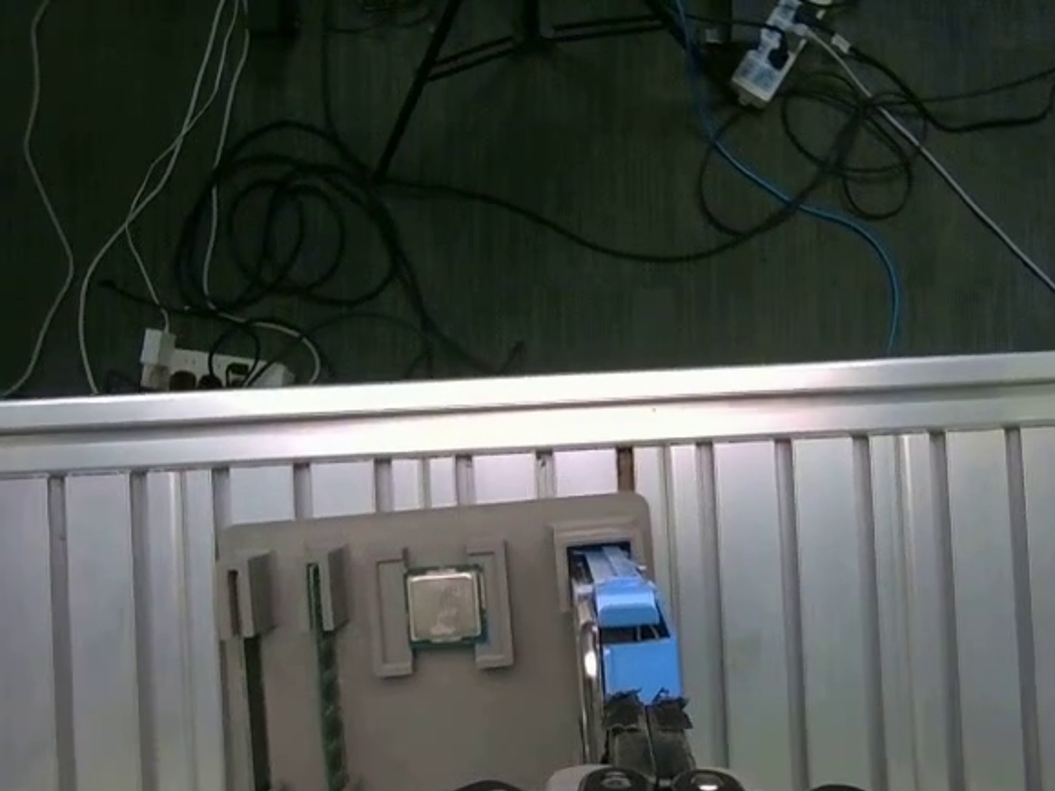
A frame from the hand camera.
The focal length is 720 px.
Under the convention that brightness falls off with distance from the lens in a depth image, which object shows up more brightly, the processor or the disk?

the disk

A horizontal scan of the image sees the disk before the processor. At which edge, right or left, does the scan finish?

left

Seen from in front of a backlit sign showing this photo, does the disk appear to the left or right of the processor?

right

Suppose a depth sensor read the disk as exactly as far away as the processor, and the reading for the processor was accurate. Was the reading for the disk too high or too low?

too high

